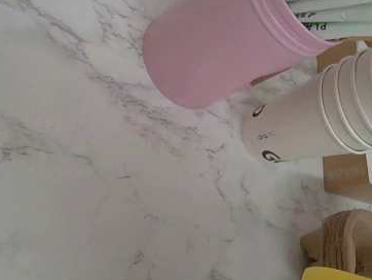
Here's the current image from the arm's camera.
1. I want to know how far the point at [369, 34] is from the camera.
27.8 cm or so.
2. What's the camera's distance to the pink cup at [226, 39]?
I'd estimate 32.8 cm.
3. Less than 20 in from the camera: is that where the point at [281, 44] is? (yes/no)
Yes
